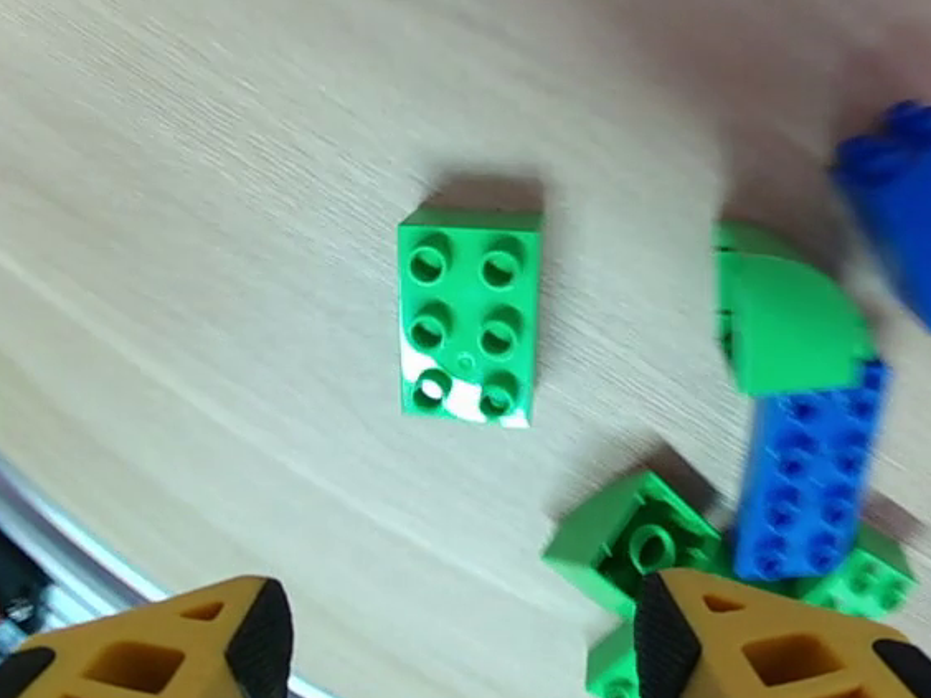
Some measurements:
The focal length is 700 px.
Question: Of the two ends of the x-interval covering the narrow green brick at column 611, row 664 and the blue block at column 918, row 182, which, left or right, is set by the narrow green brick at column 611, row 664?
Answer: left

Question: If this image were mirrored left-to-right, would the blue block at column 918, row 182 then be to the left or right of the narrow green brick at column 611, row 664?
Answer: left

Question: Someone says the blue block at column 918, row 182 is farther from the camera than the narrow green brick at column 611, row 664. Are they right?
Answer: no

